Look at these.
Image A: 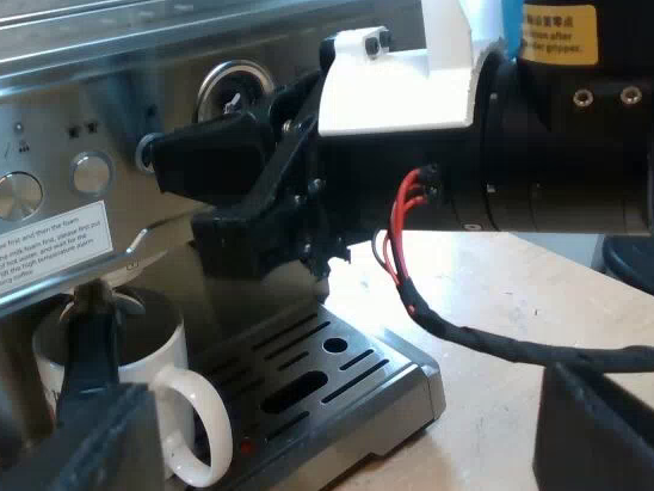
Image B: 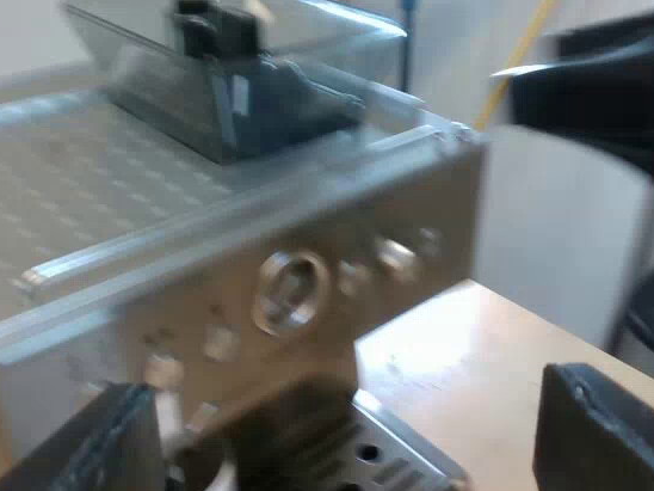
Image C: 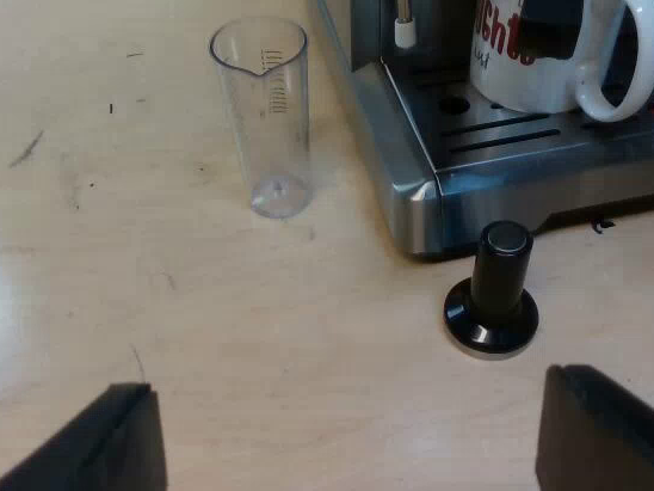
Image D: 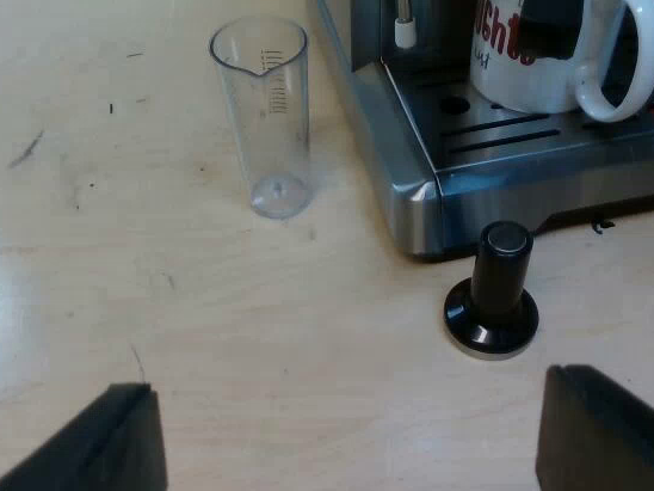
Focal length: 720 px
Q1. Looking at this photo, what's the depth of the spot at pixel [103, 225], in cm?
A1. 45.5 cm

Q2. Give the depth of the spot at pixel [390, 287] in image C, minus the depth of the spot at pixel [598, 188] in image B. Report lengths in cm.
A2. -103.3 cm

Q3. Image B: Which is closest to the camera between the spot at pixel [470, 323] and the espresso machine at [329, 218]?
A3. the espresso machine at [329, 218]

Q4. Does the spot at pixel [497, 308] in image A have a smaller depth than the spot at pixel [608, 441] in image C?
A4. no

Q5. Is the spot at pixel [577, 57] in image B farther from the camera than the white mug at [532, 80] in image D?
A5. no

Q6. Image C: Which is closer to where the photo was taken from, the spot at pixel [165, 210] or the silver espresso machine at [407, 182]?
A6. the silver espresso machine at [407, 182]

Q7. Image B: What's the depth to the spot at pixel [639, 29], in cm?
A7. 29.6 cm

